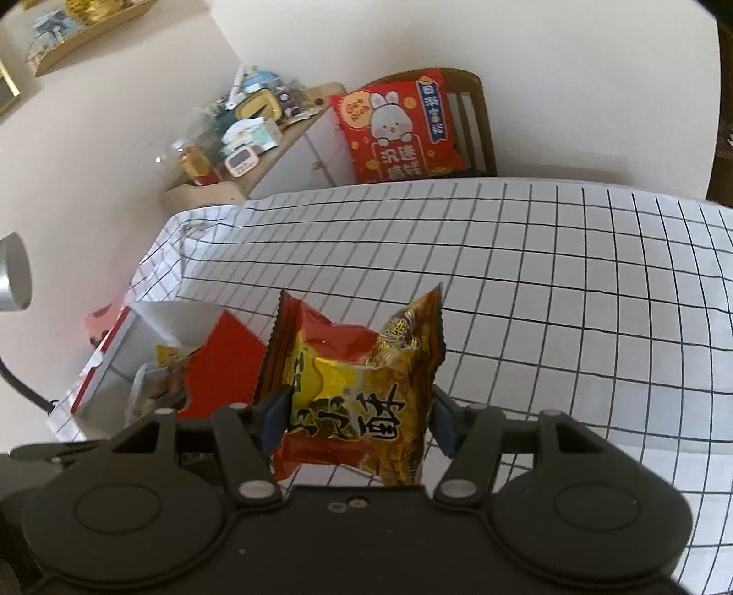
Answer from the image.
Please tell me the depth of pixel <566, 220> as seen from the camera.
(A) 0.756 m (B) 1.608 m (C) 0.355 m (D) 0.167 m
C
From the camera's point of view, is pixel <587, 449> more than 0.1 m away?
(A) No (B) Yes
A
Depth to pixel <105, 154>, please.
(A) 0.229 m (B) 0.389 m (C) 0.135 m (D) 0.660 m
D
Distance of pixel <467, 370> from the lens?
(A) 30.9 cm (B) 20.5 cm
A
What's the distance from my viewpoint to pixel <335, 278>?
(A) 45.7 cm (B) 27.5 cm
A
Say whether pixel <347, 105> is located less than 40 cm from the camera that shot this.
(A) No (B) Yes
A
